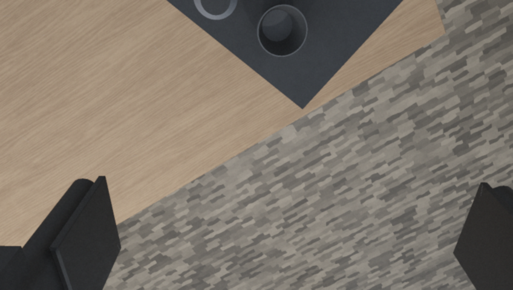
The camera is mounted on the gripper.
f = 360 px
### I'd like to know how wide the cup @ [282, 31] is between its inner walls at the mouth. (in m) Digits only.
0.06

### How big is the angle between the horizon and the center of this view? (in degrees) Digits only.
62

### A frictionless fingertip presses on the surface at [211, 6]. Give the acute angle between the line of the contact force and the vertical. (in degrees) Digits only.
0

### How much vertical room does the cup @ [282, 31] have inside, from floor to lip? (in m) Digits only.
0.04

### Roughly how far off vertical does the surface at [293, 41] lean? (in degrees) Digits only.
15

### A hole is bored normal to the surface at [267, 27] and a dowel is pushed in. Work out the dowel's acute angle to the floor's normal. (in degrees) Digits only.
0

